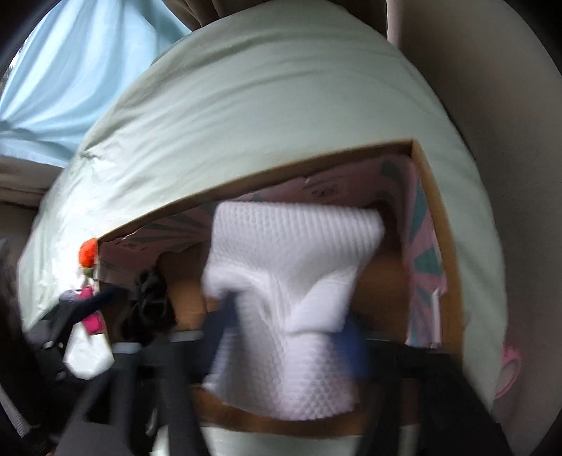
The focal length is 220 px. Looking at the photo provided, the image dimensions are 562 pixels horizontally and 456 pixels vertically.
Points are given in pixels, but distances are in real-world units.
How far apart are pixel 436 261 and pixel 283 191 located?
0.325ft

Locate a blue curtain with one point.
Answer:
[70, 76]

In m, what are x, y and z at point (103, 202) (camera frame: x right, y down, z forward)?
(-0.397, -0.085, 0.355)

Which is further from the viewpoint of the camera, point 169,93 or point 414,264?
point 169,93

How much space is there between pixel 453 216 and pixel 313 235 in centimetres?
15.2

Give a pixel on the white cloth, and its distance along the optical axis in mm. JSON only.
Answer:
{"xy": [291, 266], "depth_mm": 115}

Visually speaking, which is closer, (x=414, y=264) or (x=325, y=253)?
(x=325, y=253)

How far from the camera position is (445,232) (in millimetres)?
81

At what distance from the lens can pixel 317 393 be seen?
0.280ft

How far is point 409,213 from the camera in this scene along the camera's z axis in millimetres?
127

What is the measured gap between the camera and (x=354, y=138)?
0.20 m

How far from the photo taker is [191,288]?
0.769 ft

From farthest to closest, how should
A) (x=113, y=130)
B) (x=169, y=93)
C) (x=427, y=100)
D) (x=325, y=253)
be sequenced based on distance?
(x=113, y=130) > (x=169, y=93) > (x=427, y=100) > (x=325, y=253)

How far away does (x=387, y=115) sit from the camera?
188 mm

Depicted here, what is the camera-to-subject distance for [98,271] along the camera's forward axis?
17.7cm

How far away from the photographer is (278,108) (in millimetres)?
232

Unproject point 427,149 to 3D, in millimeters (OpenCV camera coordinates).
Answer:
(149, -93, 169)

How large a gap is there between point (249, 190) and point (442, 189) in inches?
7.01

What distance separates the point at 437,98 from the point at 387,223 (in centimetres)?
19.0
